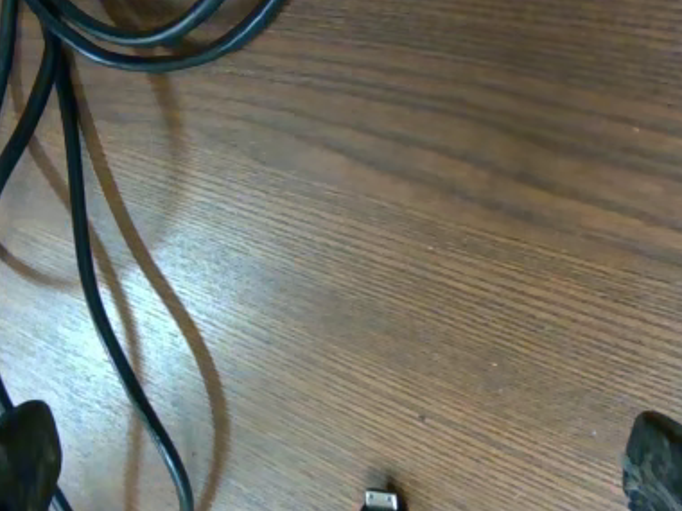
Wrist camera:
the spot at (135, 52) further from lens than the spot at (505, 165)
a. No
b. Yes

b

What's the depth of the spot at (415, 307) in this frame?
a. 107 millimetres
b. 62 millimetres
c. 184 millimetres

c

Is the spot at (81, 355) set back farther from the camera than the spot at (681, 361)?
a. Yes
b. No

a

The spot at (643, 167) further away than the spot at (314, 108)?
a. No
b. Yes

a

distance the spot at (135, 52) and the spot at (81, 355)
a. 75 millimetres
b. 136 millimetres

b

